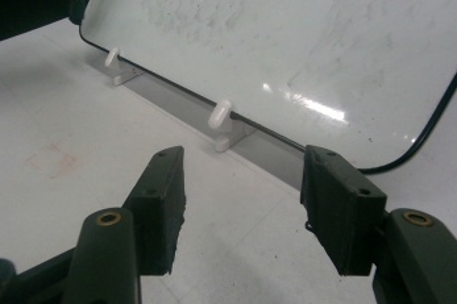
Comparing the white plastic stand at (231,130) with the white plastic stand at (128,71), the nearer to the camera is the white plastic stand at (231,130).
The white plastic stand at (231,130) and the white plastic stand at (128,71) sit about 169 mm from each other.
